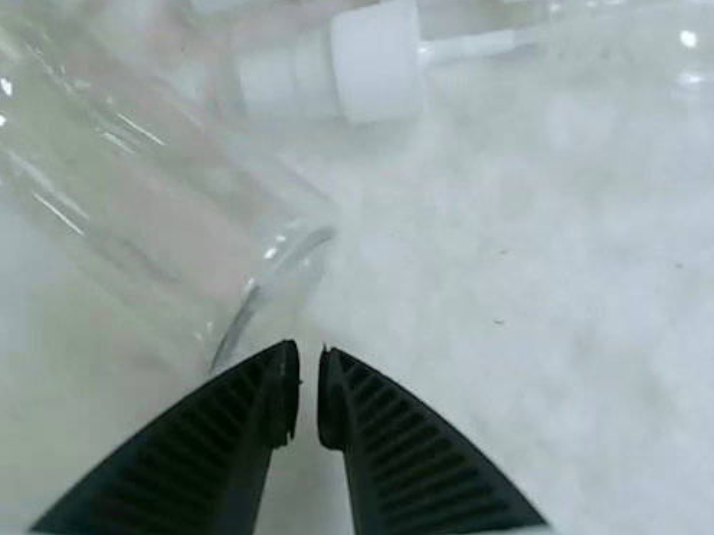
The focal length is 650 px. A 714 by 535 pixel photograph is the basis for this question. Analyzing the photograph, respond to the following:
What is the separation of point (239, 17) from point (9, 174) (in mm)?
63

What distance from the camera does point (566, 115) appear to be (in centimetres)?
13.8

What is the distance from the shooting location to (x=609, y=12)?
0.442 ft

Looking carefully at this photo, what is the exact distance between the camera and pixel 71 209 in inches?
5.54

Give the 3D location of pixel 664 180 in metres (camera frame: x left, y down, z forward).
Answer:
(-0.063, -0.018, 0.135)

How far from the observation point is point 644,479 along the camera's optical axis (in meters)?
0.132

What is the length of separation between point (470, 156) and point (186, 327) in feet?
0.233

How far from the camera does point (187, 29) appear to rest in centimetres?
14.9

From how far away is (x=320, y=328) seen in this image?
0.140 m

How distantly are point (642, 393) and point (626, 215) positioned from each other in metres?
0.036

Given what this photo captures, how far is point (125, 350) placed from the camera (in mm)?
146

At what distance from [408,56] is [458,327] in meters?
0.056

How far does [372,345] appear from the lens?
0.140 meters

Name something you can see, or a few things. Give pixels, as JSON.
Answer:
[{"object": "clear bottle", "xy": [105, 161]}]

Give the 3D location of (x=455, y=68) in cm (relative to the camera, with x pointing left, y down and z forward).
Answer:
(-2.1, -4.3, 14.1)
